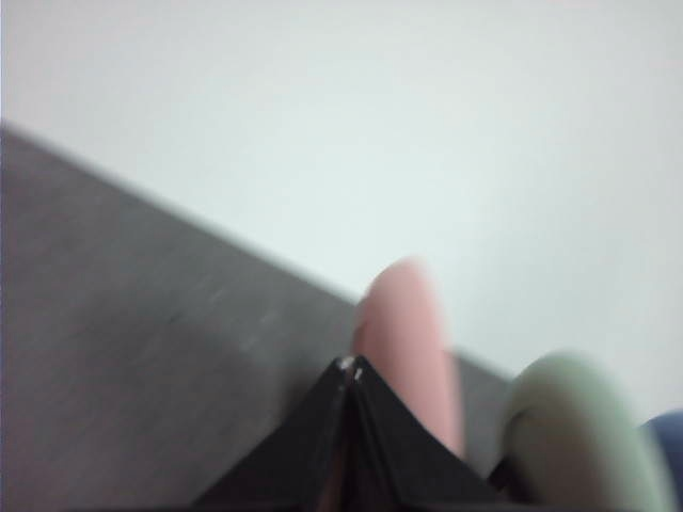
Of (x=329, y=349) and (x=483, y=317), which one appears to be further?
(x=483, y=317)

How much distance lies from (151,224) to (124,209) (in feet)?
0.125

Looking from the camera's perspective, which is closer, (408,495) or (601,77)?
(408,495)

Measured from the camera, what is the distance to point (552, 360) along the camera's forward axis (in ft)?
1.269

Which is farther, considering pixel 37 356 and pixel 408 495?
pixel 37 356

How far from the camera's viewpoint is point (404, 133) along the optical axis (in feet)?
2.291

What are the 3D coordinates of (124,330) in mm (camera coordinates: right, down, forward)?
(-191, 63, 414)

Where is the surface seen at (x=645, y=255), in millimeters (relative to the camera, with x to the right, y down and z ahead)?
(481, -2, 792)

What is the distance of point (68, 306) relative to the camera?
40.3 centimetres

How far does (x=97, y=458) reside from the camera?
29.5cm

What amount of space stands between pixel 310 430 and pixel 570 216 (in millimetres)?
763

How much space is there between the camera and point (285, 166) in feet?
2.303

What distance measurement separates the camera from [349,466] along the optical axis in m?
0.108

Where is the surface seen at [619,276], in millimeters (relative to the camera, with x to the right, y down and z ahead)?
(444, 33, 802)

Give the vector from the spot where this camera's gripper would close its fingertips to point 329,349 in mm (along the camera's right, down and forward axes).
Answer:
(-26, 84, 468)

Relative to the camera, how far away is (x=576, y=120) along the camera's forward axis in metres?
0.702

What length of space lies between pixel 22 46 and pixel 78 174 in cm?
17.4

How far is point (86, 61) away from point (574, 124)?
0.674 metres

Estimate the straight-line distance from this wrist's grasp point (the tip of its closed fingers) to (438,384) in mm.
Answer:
133

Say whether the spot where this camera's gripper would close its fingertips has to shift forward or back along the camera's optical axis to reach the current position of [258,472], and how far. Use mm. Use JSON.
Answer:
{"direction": "back", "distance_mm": 48}

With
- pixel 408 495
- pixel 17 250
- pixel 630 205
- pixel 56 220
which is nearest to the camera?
pixel 408 495

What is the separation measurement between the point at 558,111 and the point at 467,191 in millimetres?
166

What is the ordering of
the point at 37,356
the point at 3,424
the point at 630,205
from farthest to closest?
the point at 630,205 > the point at 37,356 > the point at 3,424

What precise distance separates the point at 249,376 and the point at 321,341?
15.7 centimetres

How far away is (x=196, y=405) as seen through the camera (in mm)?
381

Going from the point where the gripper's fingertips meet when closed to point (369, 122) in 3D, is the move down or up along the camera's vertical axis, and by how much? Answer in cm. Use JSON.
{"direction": "up", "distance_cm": 22.1}

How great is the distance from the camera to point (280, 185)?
2.333ft
